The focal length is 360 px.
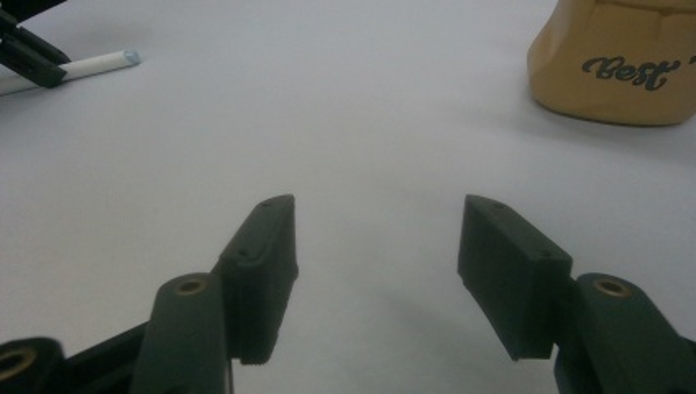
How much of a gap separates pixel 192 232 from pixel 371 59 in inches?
6.78

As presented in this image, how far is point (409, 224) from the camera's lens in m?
0.16

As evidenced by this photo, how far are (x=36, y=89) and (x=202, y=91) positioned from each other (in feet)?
0.56

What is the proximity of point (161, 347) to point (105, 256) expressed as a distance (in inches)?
6.24

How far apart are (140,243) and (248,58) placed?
0.18 metres

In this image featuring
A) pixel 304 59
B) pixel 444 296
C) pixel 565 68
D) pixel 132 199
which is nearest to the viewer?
pixel 444 296

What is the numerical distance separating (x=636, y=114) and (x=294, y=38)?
0.24 metres

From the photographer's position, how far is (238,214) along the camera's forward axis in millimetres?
183

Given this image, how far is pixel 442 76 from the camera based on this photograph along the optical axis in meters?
0.23

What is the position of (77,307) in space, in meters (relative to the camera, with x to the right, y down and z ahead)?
(-0.123, 0.050, 0.161)

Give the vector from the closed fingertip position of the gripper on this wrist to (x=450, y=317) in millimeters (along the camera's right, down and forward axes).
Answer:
(30, 39, 21)

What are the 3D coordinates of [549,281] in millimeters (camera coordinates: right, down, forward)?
(38, 16, 67)

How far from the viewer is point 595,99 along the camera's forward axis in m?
0.17

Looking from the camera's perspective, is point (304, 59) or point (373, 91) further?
point (304, 59)

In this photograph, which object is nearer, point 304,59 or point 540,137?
point 540,137

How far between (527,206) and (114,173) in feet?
0.77

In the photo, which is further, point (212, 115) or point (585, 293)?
point (212, 115)

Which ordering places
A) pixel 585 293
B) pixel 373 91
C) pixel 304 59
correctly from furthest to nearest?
1. pixel 304 59
2. pixel 373 91
3. pixel 585 293

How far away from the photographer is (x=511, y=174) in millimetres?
173

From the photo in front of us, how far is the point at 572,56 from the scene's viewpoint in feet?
0.55

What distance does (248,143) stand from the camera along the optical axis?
0.22 meters

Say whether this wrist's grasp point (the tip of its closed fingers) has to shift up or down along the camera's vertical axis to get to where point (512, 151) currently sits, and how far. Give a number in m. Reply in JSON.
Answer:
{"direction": "up", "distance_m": 0.030}

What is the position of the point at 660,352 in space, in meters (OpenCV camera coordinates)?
(0.044, 0.022, 0.050)

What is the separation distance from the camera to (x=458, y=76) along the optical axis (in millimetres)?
231

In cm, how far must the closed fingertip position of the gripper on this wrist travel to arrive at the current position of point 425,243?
5.2

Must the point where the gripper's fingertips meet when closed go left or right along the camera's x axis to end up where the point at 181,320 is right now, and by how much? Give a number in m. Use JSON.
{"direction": "left", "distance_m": 0.035}

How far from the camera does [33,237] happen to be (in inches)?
7.67
